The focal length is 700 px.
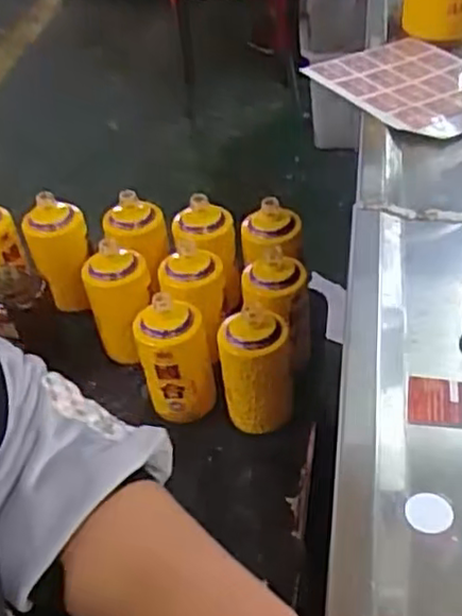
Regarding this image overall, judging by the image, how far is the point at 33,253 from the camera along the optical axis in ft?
3.52

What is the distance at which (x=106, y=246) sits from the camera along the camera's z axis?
1002 millimetres

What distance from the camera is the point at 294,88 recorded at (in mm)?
1965

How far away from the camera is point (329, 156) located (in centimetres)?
202.3

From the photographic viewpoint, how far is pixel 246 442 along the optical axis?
0.91 metres

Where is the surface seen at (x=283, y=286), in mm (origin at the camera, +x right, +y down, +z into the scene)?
(68, -23, 912)

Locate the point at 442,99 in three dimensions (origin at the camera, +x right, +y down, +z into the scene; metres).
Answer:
(0.229, -0.217, 0.786)

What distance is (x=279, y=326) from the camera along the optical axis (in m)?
0.85

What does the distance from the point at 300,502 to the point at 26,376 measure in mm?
561

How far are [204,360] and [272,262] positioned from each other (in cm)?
15.5

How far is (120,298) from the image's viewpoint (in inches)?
38.27

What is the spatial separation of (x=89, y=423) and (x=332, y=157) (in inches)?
69.10

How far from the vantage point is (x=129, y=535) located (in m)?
0.31

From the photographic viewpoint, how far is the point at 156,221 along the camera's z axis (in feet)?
3.46

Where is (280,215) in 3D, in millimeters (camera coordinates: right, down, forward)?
(72, -122, 1008)

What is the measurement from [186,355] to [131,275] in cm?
14.8

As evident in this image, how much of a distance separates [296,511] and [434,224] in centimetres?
40.4
